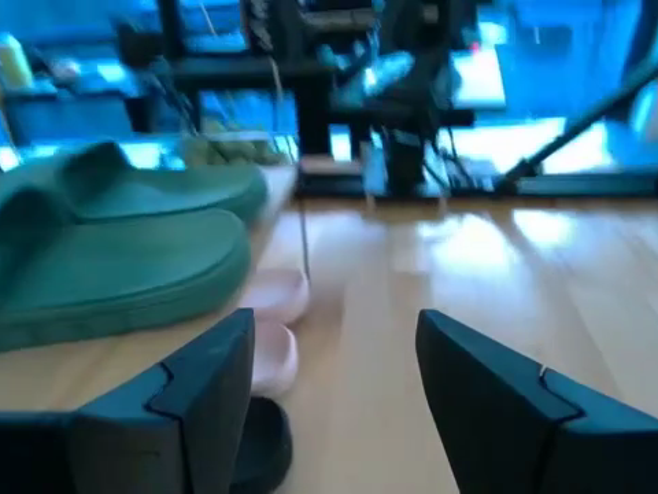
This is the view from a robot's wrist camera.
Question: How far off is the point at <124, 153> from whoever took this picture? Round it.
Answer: 39 cm

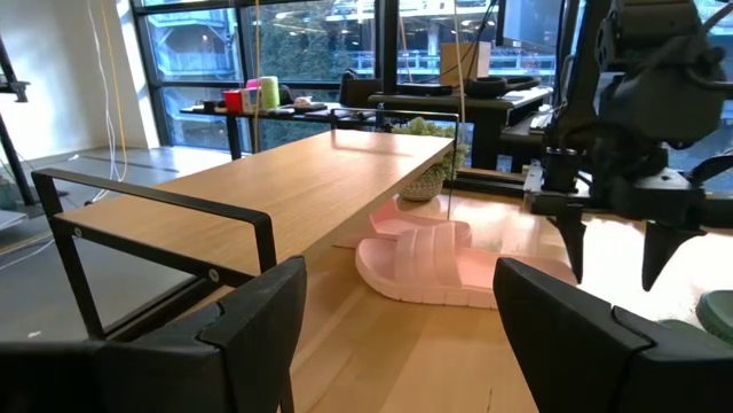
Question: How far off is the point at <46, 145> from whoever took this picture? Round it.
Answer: 353 cm

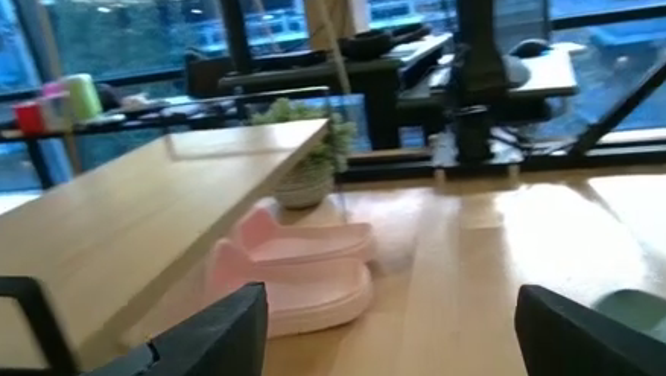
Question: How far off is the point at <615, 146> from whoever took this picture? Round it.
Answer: 73 cm

